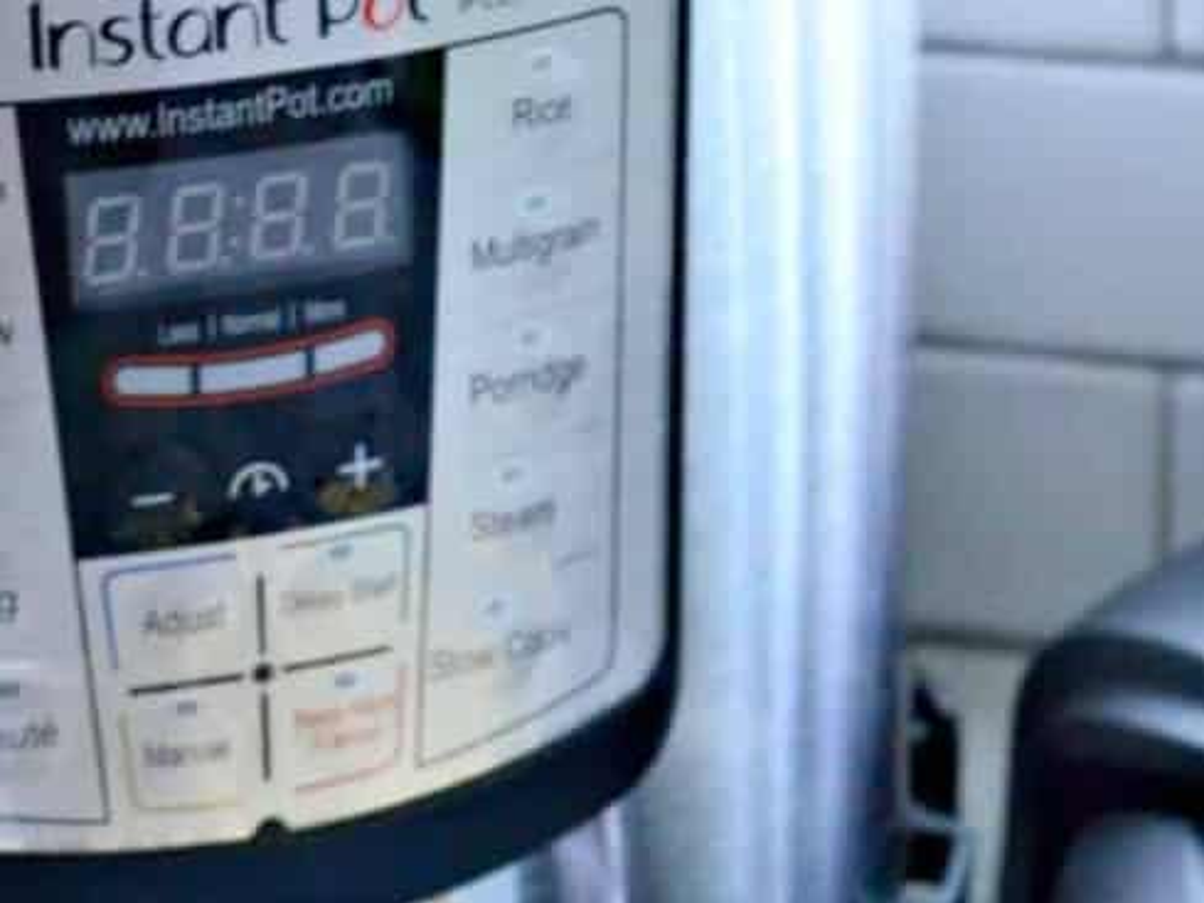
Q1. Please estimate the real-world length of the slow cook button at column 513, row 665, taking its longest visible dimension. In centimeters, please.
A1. Looks like 3.3 cm.

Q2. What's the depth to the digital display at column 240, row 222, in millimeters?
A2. About 956 mm.

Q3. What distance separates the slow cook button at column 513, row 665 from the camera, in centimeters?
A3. About 101.6 cm.

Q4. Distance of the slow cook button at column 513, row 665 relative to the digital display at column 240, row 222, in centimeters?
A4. About 9.1 cm, straight-line.

